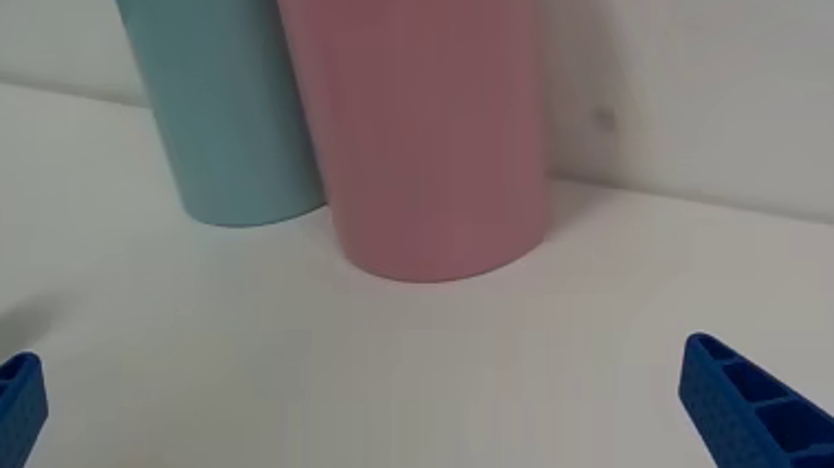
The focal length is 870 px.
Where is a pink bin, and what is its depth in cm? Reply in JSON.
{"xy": [412, 42], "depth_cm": 46.6}
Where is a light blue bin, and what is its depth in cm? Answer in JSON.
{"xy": [196, 3], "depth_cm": 56.4}
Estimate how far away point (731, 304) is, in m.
0.468
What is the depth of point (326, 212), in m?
0.651
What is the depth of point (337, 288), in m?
0.554
